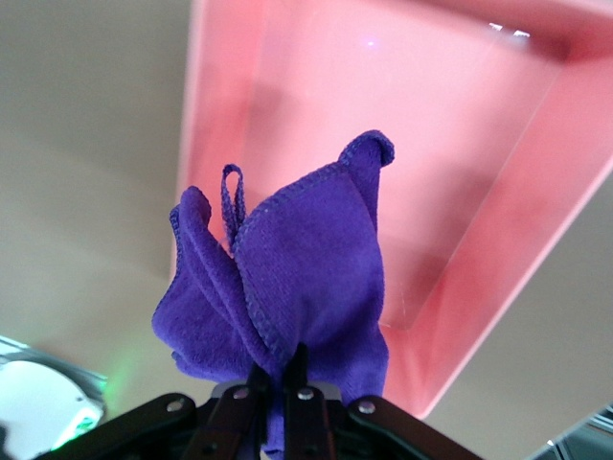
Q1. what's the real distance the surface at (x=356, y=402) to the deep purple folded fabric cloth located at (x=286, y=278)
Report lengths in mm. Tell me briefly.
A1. 60 mm

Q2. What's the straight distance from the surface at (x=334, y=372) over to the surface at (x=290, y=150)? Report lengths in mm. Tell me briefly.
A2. I get 209 mm.

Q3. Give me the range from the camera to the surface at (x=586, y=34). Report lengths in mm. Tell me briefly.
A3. The depth is 229 mm.

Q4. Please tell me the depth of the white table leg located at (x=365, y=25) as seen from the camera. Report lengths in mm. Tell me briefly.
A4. I can't find the white table leg in this picture.

